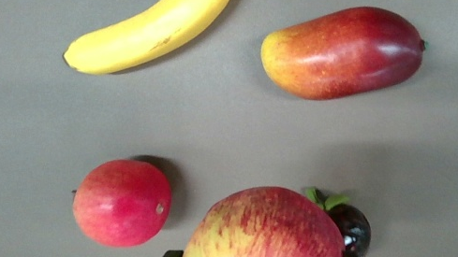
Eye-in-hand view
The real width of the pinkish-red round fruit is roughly 7.8 cm.
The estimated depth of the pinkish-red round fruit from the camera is 29.0 cm.
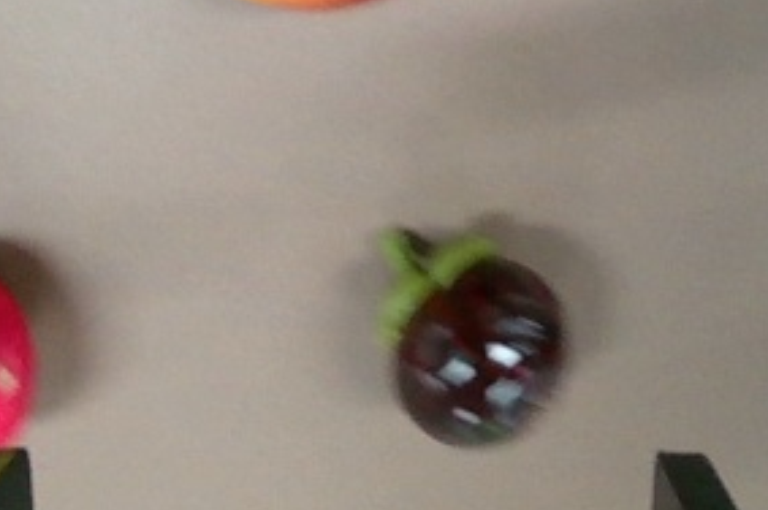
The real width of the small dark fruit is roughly 5.6 cm.
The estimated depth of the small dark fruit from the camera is 32.1 cm.
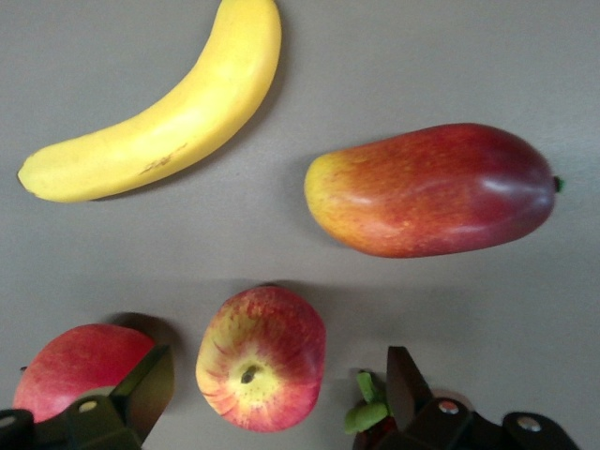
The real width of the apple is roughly 6.4 cm.
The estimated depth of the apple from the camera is 17.8 cm.
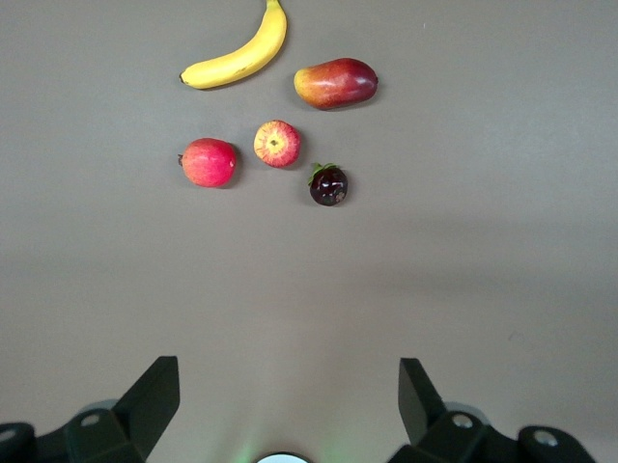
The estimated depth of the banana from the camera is 55.0 cm.
